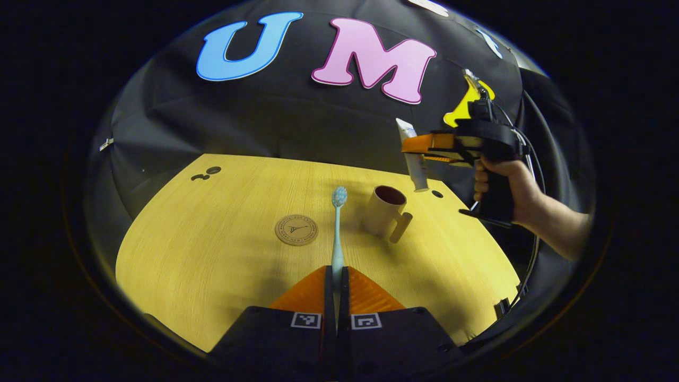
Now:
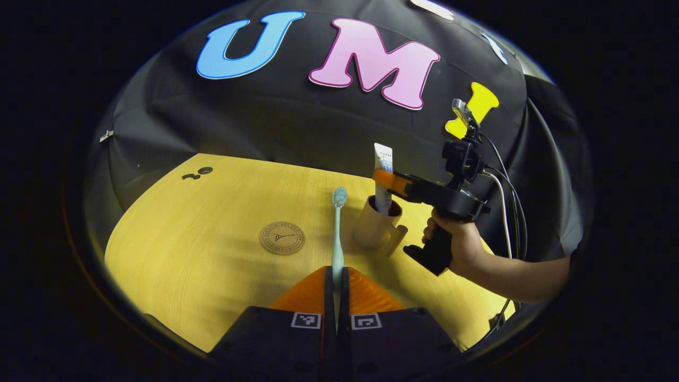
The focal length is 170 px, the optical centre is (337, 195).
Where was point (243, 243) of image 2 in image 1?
[260, 237]
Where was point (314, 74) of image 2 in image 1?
[316, 73]
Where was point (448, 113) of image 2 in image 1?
[445, 106]
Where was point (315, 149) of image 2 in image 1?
[320, 144]
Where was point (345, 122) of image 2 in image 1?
[347, 118]
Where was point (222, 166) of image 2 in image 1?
[230, 165]
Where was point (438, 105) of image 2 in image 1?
[436, 99]
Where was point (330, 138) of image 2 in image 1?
[334, 133]
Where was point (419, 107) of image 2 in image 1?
[418, 101]
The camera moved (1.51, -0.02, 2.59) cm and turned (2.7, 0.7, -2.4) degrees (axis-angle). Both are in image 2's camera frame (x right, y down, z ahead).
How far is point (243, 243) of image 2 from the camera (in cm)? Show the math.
In image 1: (260, 237)
Lens distortion: too large to triangulate
Depth by eye ~ 26.1 cm
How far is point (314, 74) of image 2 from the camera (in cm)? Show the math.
In image 1: (316, 73)
Lens distortion: too large to triangulate
Depth by eye ~ 34.6 cm
